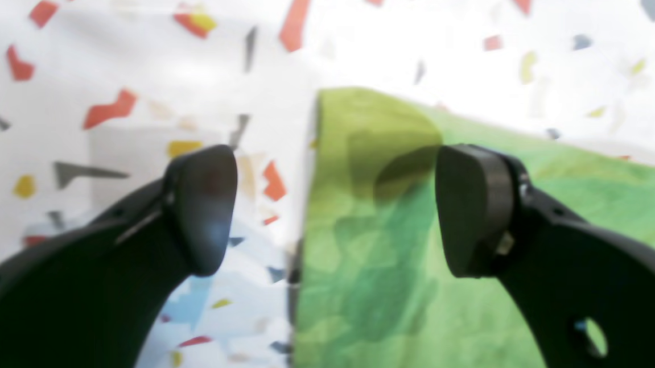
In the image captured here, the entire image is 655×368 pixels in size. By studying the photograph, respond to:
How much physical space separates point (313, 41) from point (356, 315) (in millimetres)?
115

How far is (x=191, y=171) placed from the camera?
0.250ft

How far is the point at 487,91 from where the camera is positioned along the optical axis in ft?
0.40

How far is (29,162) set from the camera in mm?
113

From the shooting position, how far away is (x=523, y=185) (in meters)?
0.07

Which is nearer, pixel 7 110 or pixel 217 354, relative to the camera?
pixel 7 110

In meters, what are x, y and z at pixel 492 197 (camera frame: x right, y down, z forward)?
(0.038, 0.003, 0.069)

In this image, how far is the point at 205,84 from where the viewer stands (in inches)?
4.46

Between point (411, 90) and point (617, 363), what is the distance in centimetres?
9.9

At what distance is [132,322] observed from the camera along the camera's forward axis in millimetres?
69

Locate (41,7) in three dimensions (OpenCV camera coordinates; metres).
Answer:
(-0.093, -0.058, 0.103)

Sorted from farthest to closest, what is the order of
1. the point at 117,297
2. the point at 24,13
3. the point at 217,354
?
the point at 217,354 > the point at 24,13 > the point at 117,297

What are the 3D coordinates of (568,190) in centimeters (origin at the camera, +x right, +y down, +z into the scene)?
(11.1, 0.3, 13.7)

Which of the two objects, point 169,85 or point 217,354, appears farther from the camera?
point 217,354

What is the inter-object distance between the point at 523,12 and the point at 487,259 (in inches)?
4.06

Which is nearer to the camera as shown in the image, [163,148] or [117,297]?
[117,297]

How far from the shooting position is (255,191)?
12.4 centimetres

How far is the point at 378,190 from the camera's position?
4.79 inches

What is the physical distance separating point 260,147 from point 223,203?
1.36 inches

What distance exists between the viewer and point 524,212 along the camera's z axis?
6.8 centimetres

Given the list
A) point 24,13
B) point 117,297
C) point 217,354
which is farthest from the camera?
point 217,354

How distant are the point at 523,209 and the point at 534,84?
8.5cm

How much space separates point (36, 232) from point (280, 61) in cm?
11.1
